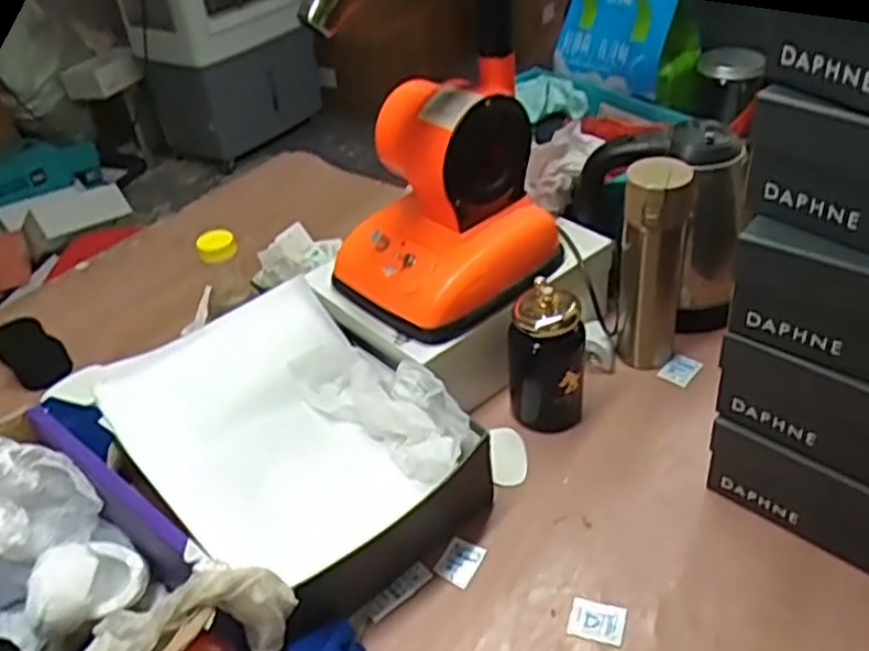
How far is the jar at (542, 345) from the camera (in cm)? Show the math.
Opposite edges: (542, 276), (542, 432)
Physical size ≈ 16.0 cm
Apparent size = 432 - 276 = 156 px
Focal length ≈ 800 px
Depth = focal length * physical size / apparent size = 800 * 16.0 / 156 = 82.1 cm
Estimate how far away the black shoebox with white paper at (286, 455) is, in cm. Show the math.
Opposite edges: (204, 328), (403, 573)
Physical size ≈ 31.3 cm
Apparent size = sqrt((403 - 204)^2 + (573 - 328)^2) = 316 px
Depth = focal length * physical size / apparent size = 800 * 31.3 / 316 = 79.2 cm
